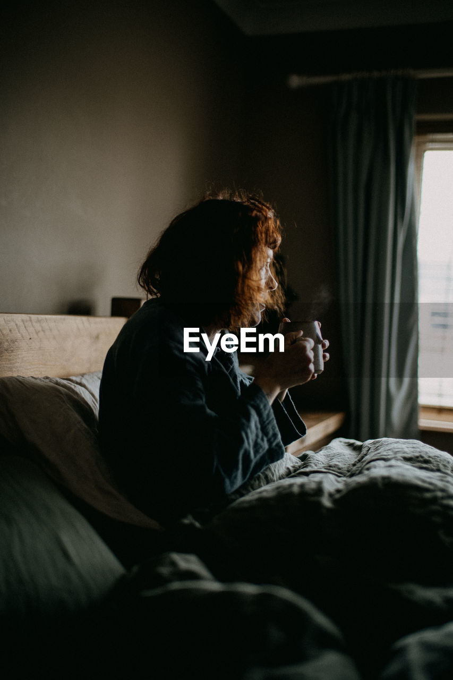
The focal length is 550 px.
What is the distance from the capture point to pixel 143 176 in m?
2.05

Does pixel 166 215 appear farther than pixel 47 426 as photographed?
Yes

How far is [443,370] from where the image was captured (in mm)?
2670

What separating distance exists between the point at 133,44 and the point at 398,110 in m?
1.27

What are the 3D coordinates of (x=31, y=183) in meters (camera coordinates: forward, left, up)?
(1.46, 0.51, 0.41)

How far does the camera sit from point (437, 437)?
2.64 meters

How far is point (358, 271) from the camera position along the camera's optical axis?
261 cm

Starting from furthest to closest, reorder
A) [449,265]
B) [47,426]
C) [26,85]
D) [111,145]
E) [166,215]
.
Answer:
[449,265], [166,215], [111,145], [26,85], [47,426]

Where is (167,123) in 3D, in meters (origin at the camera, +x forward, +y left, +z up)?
(2.22, 0.24, 0.87)

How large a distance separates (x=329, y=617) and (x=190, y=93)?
2.23 metres

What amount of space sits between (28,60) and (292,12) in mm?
1883

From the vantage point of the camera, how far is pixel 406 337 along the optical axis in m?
2.57

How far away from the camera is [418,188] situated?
265cm

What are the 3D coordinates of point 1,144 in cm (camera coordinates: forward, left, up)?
(134, 54, 47)

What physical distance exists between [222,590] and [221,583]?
0.39 feet

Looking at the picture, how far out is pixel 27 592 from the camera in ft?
2.09

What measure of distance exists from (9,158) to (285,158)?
1784 millimetres

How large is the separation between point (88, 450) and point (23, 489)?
20 cm

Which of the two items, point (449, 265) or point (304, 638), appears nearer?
point (304, 638)

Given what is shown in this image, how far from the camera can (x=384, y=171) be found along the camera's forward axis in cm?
258

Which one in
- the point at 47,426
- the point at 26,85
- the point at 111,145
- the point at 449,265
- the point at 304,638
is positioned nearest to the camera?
the point at 304,638

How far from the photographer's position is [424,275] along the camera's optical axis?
2672 millimetres

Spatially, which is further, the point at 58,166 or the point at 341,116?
the point at 341,116
